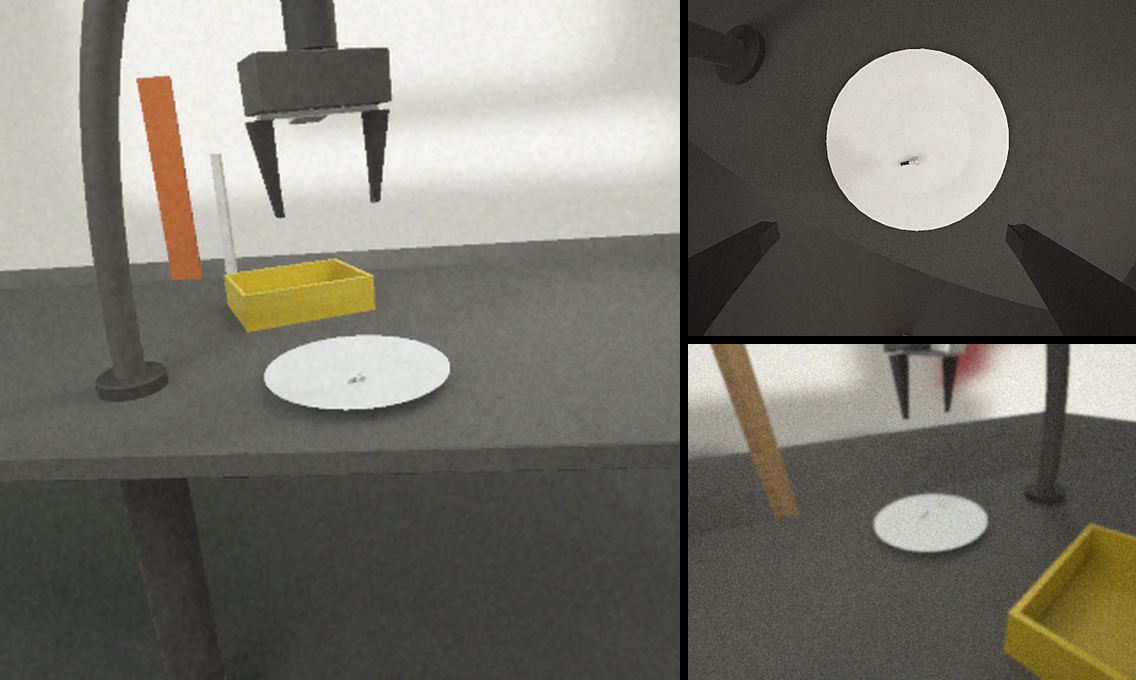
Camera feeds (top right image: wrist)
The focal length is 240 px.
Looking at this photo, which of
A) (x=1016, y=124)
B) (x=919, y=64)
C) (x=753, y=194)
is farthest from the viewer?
(x=753, y=194)

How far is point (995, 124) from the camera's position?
298 mm

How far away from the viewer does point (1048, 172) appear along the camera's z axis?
1.081 ft

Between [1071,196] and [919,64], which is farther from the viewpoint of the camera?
[1071,196]

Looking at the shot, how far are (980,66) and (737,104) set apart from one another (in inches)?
13.93

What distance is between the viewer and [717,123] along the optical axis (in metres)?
0.29

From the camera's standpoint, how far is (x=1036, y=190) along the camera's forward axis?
33.5cm

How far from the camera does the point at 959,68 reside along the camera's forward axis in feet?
0.92

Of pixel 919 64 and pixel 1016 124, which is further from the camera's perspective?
pixel 1016 124

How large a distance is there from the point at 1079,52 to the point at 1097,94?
2.97 inches

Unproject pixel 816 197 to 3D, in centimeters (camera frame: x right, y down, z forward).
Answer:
(-13.5, 4.2, 32.2)

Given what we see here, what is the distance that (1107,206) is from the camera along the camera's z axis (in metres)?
0.35

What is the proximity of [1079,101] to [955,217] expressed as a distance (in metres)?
0.27

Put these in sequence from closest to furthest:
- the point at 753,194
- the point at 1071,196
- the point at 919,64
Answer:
1. the point at 919,64
2. the point at 1071,196
3. the point at 753,194

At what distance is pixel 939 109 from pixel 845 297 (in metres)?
1.19

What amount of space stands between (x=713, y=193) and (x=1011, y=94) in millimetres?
1385

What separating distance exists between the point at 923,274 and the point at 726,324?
1.63m

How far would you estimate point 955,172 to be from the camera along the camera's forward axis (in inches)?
12.53

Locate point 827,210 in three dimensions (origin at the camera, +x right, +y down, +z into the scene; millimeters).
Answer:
(-120, 60, 326)

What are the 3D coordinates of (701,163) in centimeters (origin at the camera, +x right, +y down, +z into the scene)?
(-111.3, -2.0, 93.4)

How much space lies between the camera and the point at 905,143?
30.7cm

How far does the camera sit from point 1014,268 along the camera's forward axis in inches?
14.33
